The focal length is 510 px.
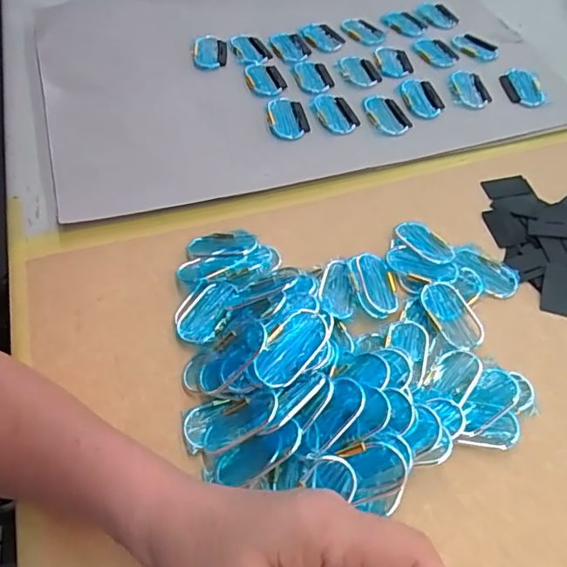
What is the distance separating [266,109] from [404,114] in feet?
0.468

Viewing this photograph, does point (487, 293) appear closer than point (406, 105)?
Yes

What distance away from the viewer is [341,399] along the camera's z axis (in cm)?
31.5

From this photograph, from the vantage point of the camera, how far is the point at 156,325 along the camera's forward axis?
383 mm

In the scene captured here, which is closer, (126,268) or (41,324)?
(41,324)

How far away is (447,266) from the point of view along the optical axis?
41.4cm

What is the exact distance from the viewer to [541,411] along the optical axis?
0.354m

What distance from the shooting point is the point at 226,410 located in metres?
0.340

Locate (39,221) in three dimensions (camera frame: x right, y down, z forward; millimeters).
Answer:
(-206, -53, 431)

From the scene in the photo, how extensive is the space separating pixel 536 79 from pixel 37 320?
0.548 m

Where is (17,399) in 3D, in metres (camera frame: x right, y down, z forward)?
(-0.147, 0.064, 0.281)

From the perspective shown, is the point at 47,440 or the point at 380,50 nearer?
the point at 47,440

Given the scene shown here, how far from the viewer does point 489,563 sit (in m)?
0.298

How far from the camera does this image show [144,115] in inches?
19.61

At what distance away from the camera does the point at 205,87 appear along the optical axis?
54.1 centimetres

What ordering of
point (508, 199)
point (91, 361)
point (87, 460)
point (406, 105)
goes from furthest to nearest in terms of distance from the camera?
point (406, 105)
point (508, 199)
point (91, 361)
point (87, 460)

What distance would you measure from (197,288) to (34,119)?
0.864ft

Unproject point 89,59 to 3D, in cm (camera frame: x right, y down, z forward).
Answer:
(-21.3, -24.6, 55.9)

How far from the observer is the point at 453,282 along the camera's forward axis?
406 mm

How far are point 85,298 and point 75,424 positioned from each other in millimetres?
139

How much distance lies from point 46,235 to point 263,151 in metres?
0.207

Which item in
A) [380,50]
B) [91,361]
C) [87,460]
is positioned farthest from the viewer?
[380,50]
